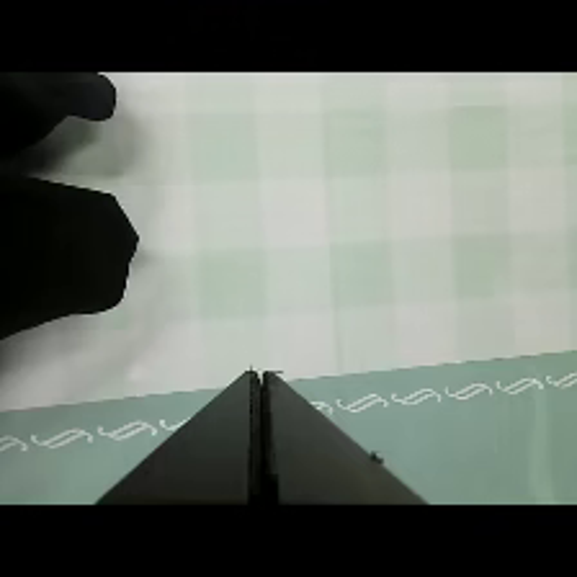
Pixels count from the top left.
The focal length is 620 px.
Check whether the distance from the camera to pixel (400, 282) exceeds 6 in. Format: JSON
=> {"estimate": true}
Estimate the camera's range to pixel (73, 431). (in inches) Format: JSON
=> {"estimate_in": 13.6}
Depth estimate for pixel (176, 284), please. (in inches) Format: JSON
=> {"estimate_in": 13.9}
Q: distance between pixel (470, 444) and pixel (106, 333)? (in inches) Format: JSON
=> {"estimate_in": 9.2}
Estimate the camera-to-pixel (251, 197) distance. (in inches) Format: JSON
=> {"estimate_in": 14.2}
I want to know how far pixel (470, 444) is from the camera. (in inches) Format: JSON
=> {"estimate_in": 15.4}
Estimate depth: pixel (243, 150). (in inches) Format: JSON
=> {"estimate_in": 14.2}
